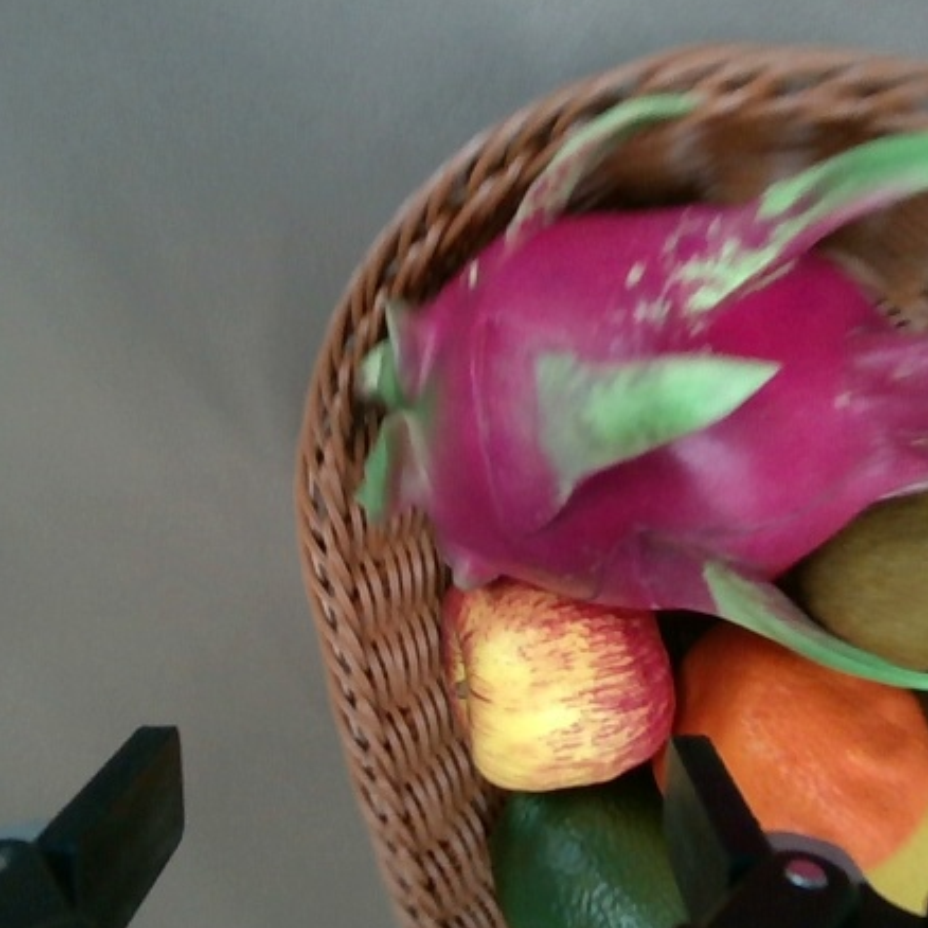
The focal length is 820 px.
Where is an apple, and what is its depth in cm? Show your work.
Pixel: (562, 683)
Edges: (451, 697), (668, 661)
Apparent size = sqrt((668 - 451)^2 + (697 - 661)^2) = 220 px
Actual size: about 6.3 cm
Depth = focal length * actual size / apparent size = 820 * 6.3 / 220 = 23.5 cm
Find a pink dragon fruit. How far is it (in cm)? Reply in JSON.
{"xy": [643, 403], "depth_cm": 14.4}
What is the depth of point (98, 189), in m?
0.304
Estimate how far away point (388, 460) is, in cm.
19.3
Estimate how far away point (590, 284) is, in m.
0.168
